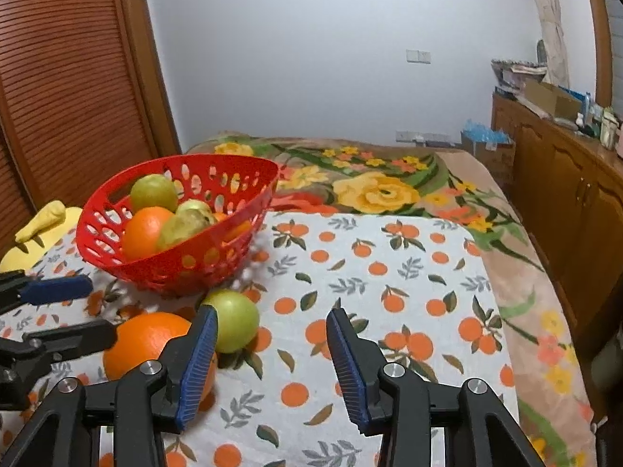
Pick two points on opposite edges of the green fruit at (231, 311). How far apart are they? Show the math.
True size ≈ 4.8 cm
Edge pixels: (225, 289), (241, 348)
Size in the image = sqrt((241 - 225)^2 + (348 - 289)^2) = 61 px
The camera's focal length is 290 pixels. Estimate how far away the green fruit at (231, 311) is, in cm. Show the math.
Distance from the camera = focal length * true size / size in the image = 290 * 4.8 / 61 = 22.8 cm
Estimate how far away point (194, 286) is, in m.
0.279
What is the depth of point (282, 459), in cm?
15.5
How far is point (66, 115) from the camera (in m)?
0.818
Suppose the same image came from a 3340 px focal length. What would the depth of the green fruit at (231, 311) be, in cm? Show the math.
Distance from the camera = focal length * true size / size in the image = 3340 * 4.8 / 61 = 262.8 cm
